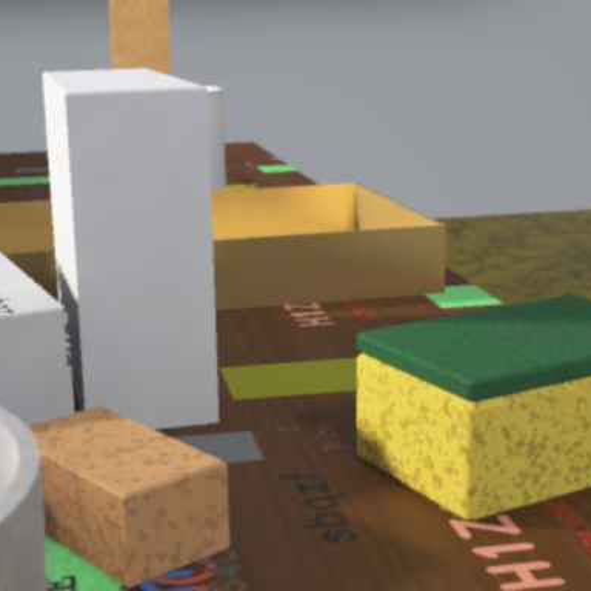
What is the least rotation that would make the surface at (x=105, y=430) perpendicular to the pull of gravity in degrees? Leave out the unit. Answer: 0
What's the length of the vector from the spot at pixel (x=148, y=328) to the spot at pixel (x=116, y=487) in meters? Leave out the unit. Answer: 0.10
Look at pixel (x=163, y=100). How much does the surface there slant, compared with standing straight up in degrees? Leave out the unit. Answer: 0
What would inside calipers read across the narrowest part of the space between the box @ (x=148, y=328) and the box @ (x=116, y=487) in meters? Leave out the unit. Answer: 0.04
